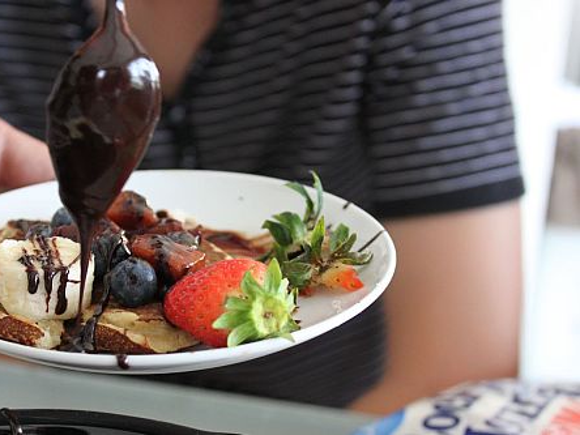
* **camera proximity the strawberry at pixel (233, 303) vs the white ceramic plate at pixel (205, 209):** the strawberry
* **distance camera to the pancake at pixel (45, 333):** 50 cm
